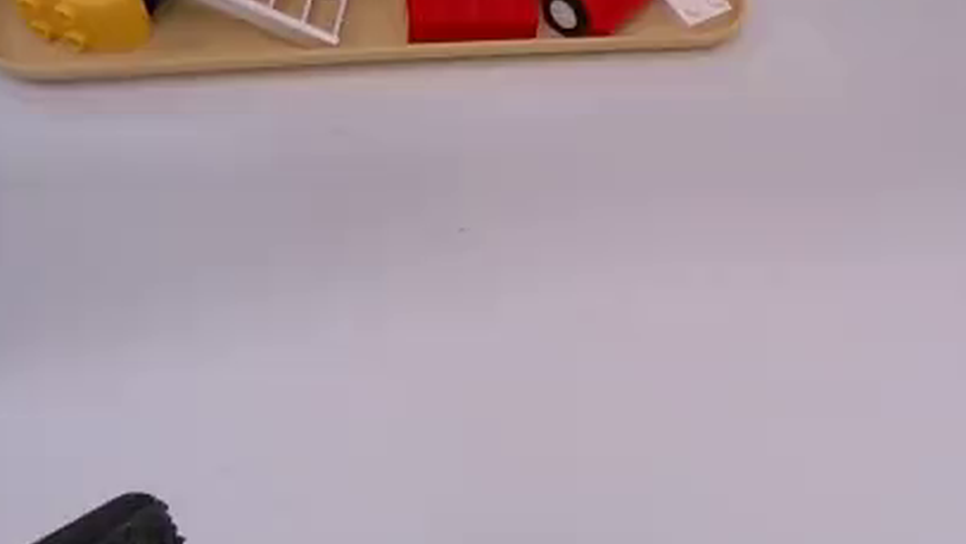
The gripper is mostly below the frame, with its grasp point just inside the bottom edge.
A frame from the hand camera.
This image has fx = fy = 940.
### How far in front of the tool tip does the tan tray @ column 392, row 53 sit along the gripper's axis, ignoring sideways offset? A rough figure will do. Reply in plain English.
It's 36 cm.

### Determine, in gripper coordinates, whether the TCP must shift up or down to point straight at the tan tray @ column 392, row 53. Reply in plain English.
Go down.

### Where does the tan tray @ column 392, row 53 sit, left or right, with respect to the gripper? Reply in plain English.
It's left for the tan tray @ column 392, row 53.

